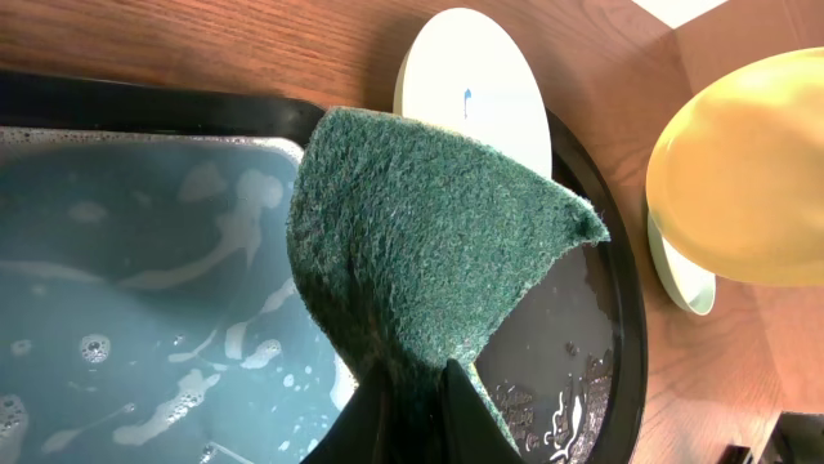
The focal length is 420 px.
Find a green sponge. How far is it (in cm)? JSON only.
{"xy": [430, 231], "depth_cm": 8.9}
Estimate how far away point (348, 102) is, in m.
0.287
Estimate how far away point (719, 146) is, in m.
0.355
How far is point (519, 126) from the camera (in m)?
0.364
